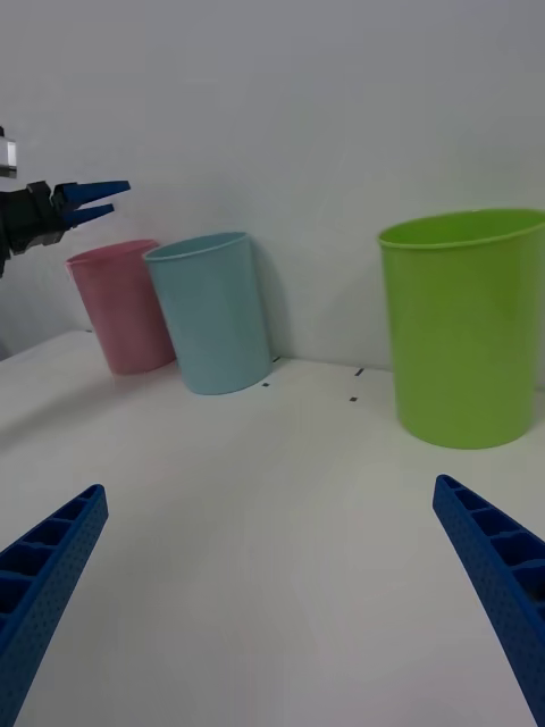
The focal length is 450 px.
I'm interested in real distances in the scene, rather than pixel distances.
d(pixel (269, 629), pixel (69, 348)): 87.0 centimeters
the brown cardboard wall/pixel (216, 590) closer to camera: not in this picture
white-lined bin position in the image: no white-lined bin in view
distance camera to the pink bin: 74.0 centimeters
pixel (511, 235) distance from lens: 34.9 centimeters
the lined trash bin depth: lined trash bin not found
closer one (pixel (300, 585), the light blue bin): pixel (300, 585)
